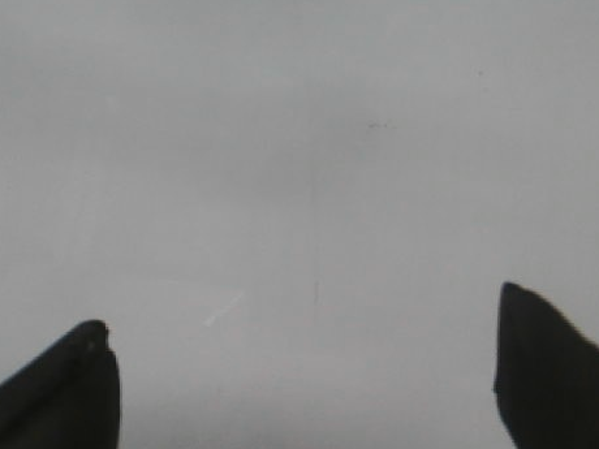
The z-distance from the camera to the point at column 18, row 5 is 11.8 inches.
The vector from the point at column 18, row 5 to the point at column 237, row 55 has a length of 4.2 inches.
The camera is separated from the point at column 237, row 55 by 11.9 inches.
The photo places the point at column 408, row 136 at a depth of 12.2 inches.
